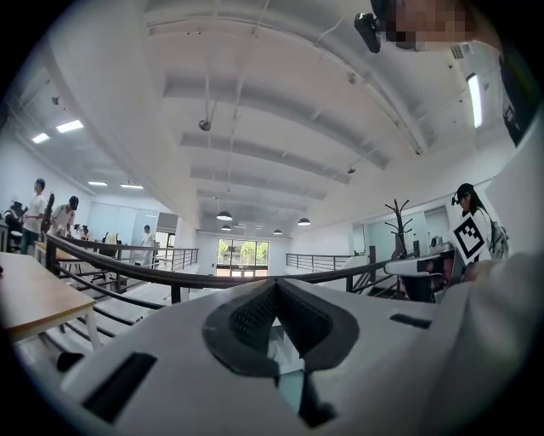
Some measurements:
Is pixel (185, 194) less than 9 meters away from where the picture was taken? yep
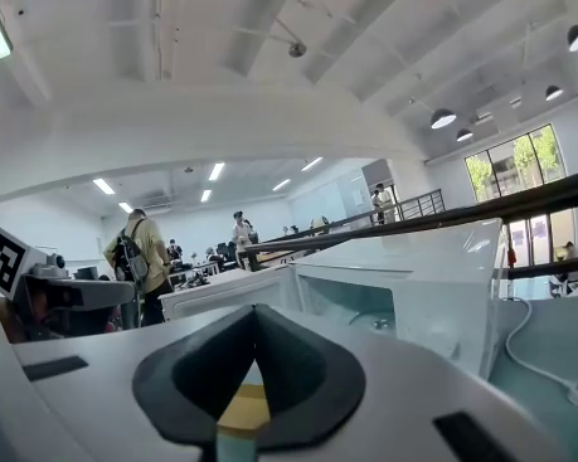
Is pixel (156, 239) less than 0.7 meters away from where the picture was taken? nope
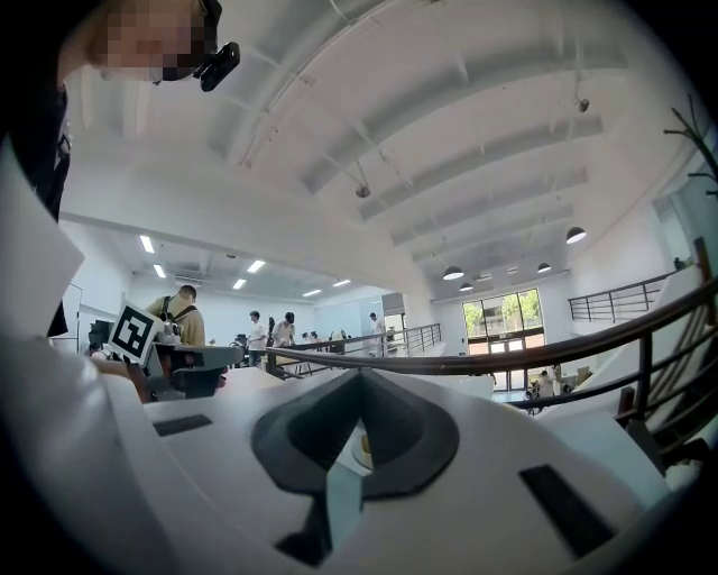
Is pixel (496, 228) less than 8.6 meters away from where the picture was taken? yep
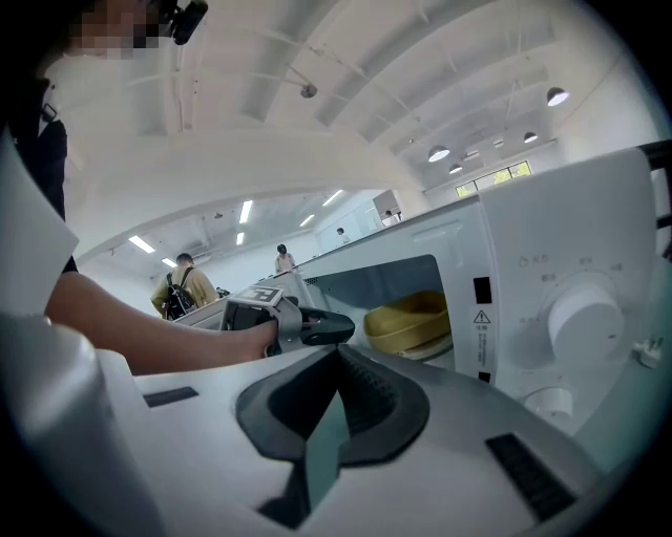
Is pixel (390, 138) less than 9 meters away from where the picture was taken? yep
